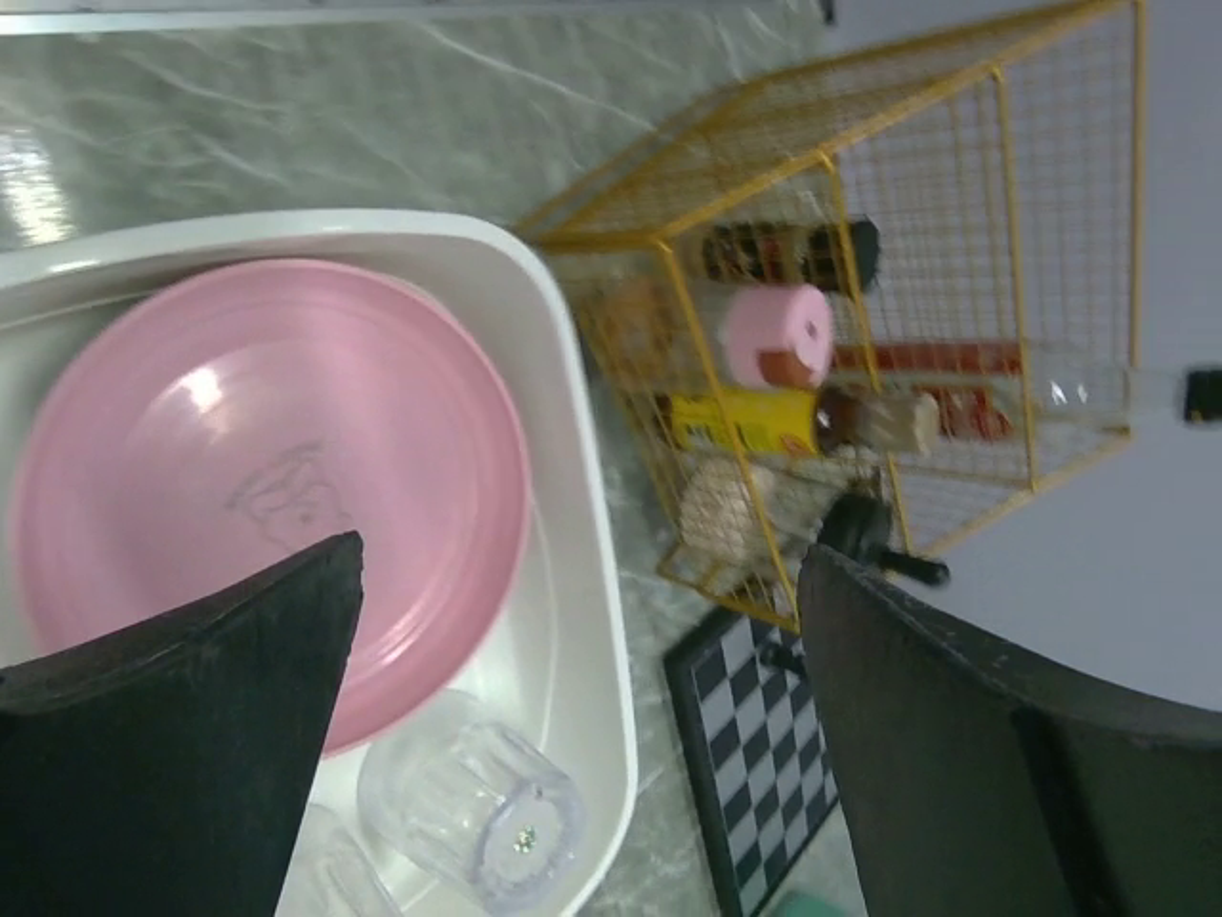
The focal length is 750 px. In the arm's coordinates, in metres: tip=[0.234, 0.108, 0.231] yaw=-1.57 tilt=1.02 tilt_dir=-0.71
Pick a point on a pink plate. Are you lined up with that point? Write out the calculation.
Pink plate: at (277, 405)
Going straight down, the gripper lands at: (216, 443)
Error right in the picture ≈ 0.024 m
Error up in the picture ≈ 0.013 m
Picture right, in the arm's axes = (cos(yaw), sin(yaw)) = (cos(-1.57), sin(-1.57)) = (0.001, -1.000)
Picture up, in the arm's axes = (-sin(yaw), cos(yaw)) = (1.000, 0.001)
Move = error right × picture right + error up × picture up = 0.024 × (0.001, -1.000) + 0.013 × (1.000, 0.001) = (0.013, -0.024) m
New position = tip + move = (0.234, 0.108) + (0.013, -0.024) = (0.247, 0.084) m
Distance to move = √(0.013² + (-0.024)²) = 0.027 m
Lined up (within 0.02 m)? 0.027 ≥ 0.02, so no
